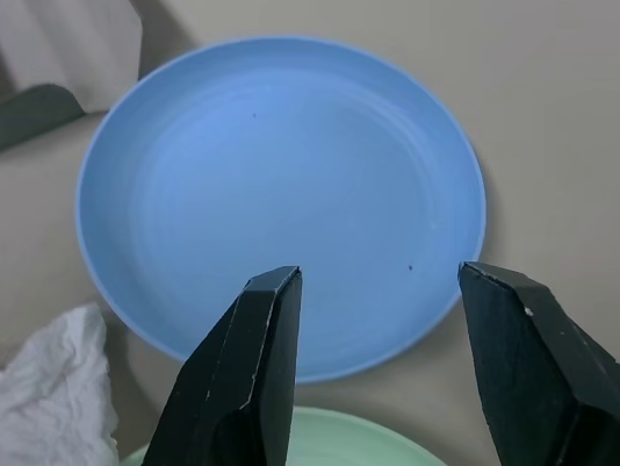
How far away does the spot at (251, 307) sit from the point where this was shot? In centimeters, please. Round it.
I'd say 8 centimeters.
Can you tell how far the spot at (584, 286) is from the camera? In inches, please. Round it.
About 8 inches.
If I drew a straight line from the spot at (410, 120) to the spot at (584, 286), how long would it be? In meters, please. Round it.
Around 0.12 meters, point to point.
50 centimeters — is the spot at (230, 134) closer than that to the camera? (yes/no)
yes
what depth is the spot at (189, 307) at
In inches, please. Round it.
Its depth is about 8 inches.
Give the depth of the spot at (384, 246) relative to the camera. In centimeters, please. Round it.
21 centimeters.
